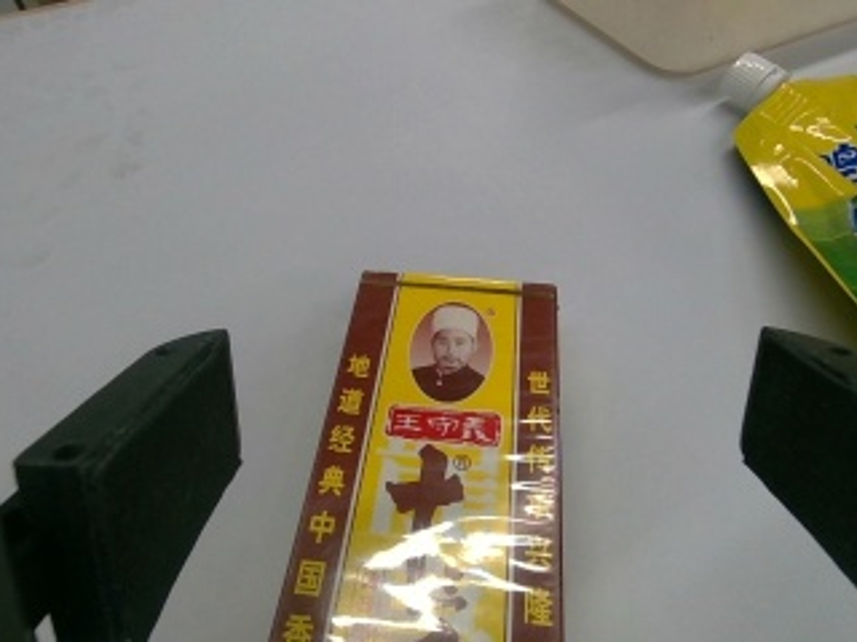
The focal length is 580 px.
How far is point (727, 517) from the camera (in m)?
0.152
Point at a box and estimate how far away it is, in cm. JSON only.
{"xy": [424, 565], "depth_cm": 12.4}
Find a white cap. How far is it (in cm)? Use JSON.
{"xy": [753, 76], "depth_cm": 25.1}
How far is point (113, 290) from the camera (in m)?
0.206
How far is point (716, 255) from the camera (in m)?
0.211
